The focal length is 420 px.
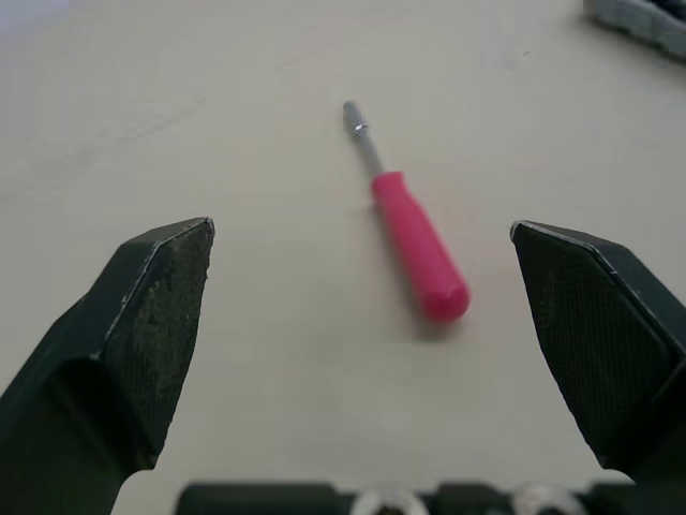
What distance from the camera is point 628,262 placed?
67 mm

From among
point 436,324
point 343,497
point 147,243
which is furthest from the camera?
point 436,324

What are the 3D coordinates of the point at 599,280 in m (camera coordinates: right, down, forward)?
(0.041, 0.004, 0.067)

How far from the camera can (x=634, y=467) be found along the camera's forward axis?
0.063 metres

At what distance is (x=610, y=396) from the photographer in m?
0.065

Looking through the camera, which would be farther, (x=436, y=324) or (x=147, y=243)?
(x=436, y=324)

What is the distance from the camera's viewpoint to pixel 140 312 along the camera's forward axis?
0.204 feet

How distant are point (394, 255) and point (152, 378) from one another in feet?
0.500

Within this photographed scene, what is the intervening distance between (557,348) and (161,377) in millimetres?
71

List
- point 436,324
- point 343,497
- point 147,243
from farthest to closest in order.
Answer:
point 436,324 → point 147,243 → point 343,497

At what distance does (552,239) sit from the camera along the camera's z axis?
8.2cm

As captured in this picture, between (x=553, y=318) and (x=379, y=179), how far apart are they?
150 millimetres

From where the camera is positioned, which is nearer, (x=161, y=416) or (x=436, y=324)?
(x=161, y=416)

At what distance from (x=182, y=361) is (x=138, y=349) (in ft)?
0.055

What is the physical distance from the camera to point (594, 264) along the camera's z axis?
2.70 inches

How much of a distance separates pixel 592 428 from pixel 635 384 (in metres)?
0.014

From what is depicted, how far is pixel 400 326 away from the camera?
0.179 metres

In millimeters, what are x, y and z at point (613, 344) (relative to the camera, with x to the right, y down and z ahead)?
(42, 14, 64)

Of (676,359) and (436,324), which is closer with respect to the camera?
(676,359)

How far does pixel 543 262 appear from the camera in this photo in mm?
85

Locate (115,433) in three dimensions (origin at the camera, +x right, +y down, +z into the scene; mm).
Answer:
(-34, 26, 61)

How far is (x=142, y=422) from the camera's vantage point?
62mm

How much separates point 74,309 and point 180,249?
0.86 inches
